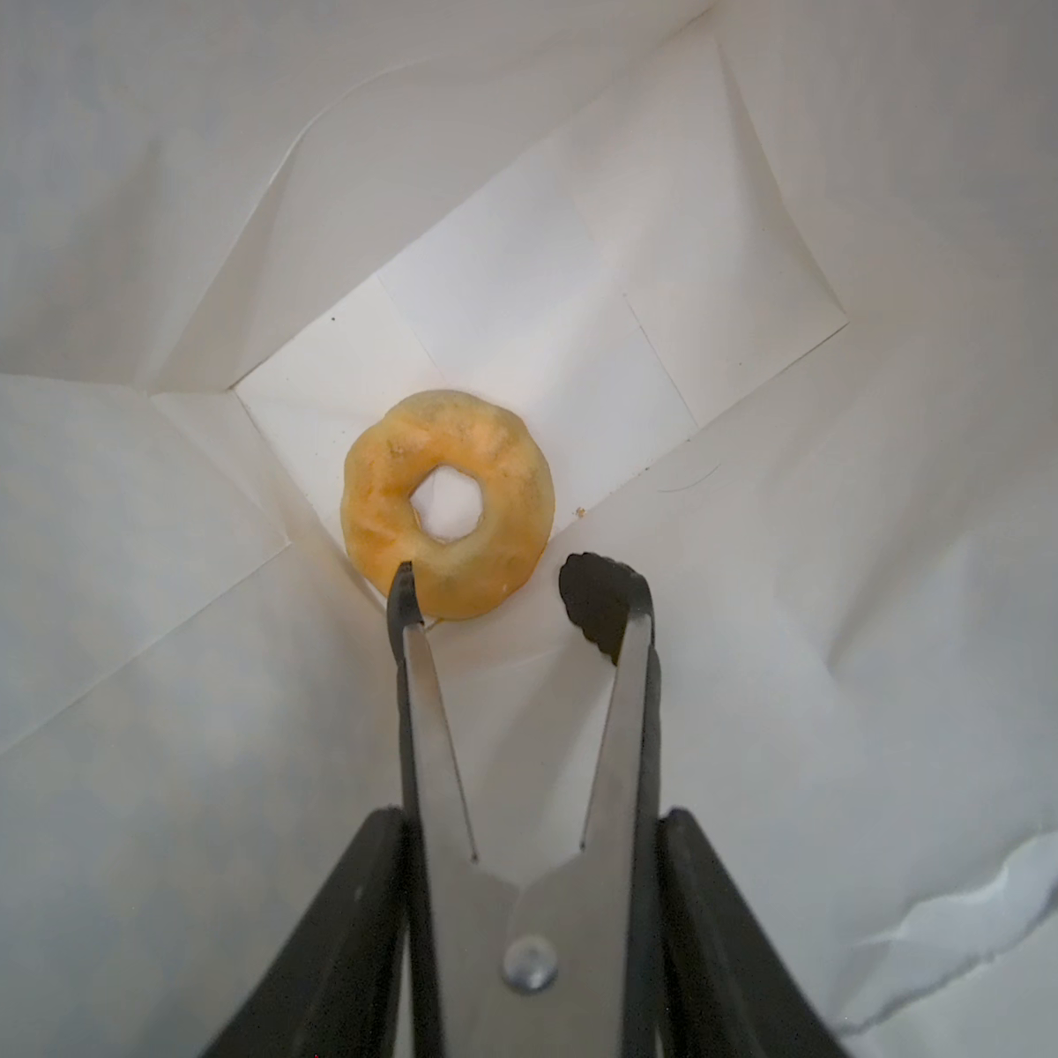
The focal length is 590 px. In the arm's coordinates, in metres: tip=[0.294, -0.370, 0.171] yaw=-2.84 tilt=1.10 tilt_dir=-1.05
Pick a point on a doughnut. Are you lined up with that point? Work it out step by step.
Doughnut: pixel (448, 518)
Spot straight below the gripper: (521, 853)
Offset right in the picture ≈ -0.068 m
Offset up in the picture ≈ 0.127 m
Picture right, in the arm's axes = (cos(yaw), sin(yaw)) = (cos(-2.84), sin(-2.84)) = (-0.955, -0.297)
Picture up, in the arm's axes = (-sin(yaw), cos(yaw)) = (0.297, -0.955)
Move = offset right × picture right + offset up × picture up = -0.068 × (-0.955, -0.297) + 0.127 × (0.297, -0.955) = (0.103, -0.101) m
New position = tip + move = (0.294, -0.370) + (0.103, -0.101) = (0.397, -0.471) m
Distance to move = √(0.103² + (-0.101)²) = 0.144 m
Lined up (within 0.02 m)? 0.144 ≥ 0.02, so no
